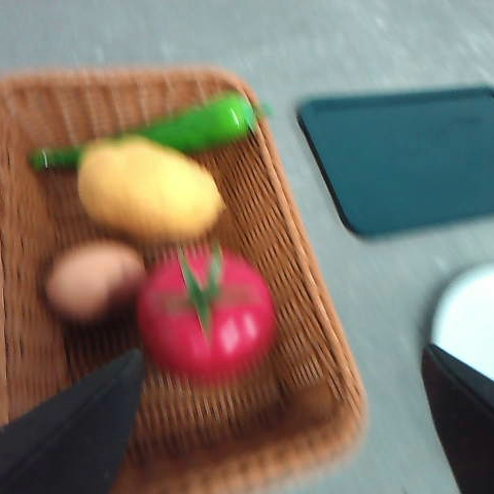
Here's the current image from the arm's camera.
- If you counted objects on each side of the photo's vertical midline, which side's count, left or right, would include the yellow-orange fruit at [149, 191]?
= left
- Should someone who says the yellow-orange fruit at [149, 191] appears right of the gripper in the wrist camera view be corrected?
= yes
